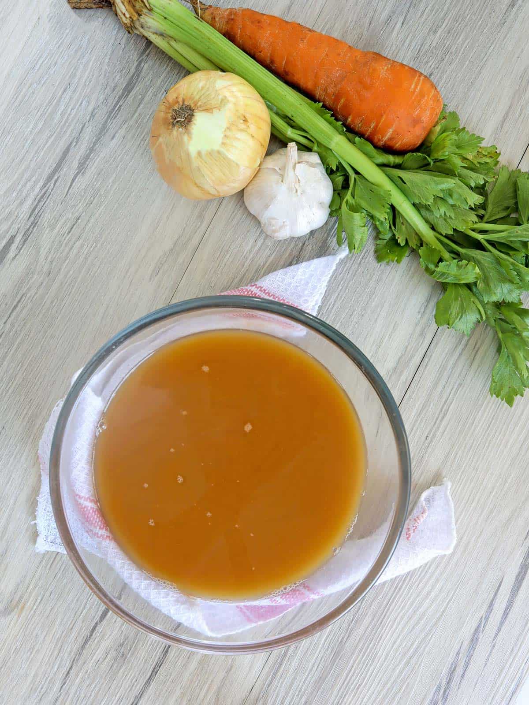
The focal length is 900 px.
<question>From the clear glass bowl rim seen at (354, 359), how far is the orange carrot skin seen at (338, 76)? Give it in centimetres. Write numbers in words.</question>
<answer>Twenty centimetres.</answer>
<question>What distance separates the amber broth seen at (229, 465) from the camera? Give it in centimetres. Write numbers in words.</question>
<answer>Fifty-three centimetres.</answer>
<question>Can you tell how far the orange carrot skin seen at (338, 76) is from the camera? Give it in centimetres. Write numbers in words.</question>
<answer>Fifty-nine centimetres.</answer>
<question>What depth does the camera see the yellow onion seen at (210, 135) at? Give it in centimetres. Write numbers in words.</question>
<answer>Fifty-five centimetres.</answer>
<question>need distance the amber broth seen at (229, 465) to the glass bowl seen at (171, 602)
Give it in centimetres. Write numbers in words.</question>
<answer>Nine centimetres.</answer>
